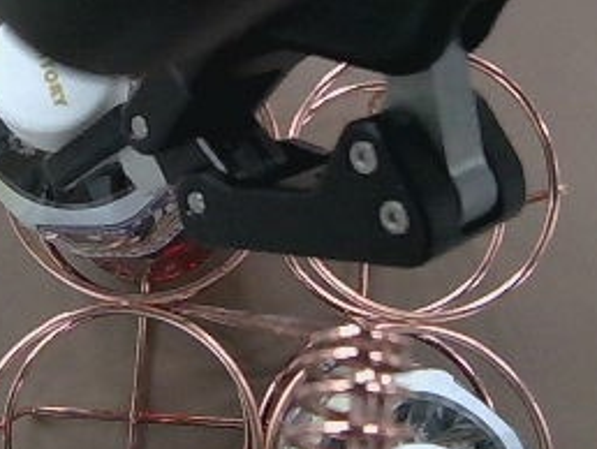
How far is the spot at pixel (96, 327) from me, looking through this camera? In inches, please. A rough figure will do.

Approximately 17 inches.

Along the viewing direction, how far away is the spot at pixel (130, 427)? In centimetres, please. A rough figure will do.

Around 43 centimetres.

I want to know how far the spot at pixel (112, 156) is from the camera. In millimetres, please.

Depth: 248 millimetres.

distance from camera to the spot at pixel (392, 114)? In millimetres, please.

Its depth is about 196 millimetres.

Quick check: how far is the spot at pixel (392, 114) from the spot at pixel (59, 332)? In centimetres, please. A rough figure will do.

About 27 centimetres, straight-line.

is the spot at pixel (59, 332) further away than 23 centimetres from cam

Yes.

